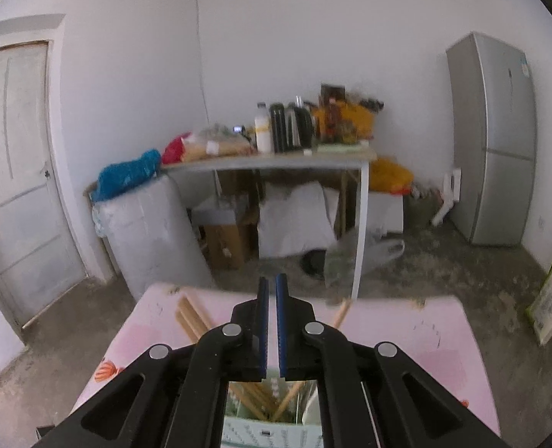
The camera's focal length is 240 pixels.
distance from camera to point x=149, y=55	147cm
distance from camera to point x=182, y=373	6cm
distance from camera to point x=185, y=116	204cm
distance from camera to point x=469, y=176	136cm
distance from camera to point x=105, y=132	127cm
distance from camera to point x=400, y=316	41cm
